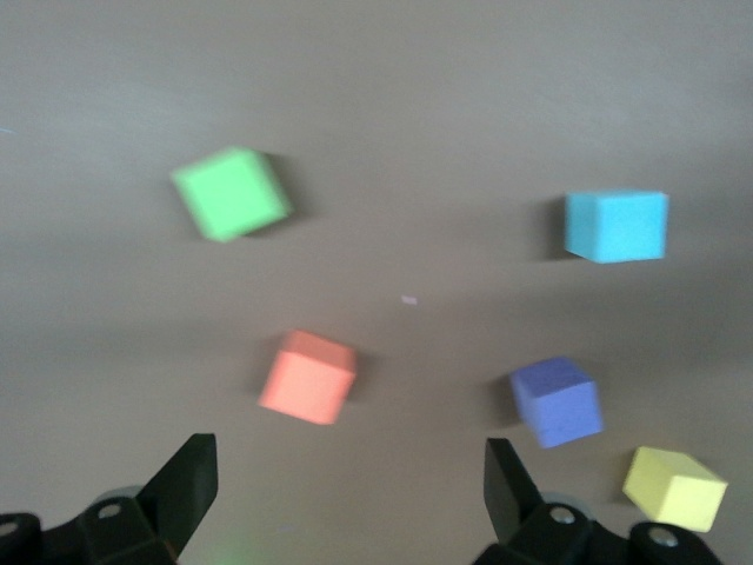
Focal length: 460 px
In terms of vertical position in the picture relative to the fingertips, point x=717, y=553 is further down.
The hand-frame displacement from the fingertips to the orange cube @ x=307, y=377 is 2.2 inches to the left, 1.6 inches down and 9.8 inches forward.
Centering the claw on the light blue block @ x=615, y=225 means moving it 8.4 inches to the right and 3.8 inches up.
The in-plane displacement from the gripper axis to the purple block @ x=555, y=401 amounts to 7.1 inches to the right and 2.8 inches down.
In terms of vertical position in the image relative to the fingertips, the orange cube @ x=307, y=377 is further up.
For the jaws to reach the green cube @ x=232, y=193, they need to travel 4.3 inches to the left, 4.7 inches up and 8.4 inches forward.
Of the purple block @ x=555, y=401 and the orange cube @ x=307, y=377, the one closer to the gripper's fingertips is the orange cube.
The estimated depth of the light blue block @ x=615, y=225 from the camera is 15.5 inches.
